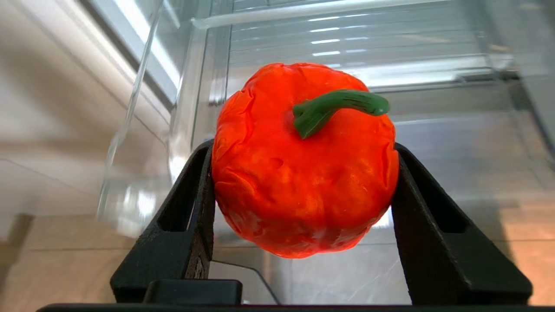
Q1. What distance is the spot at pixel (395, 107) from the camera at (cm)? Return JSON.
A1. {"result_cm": 41.2}

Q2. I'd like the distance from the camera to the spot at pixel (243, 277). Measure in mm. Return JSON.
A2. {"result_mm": 872}

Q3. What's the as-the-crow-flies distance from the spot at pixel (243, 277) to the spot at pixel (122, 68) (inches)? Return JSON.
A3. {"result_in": 27.4}

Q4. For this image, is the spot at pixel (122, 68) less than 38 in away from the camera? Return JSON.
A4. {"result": true}

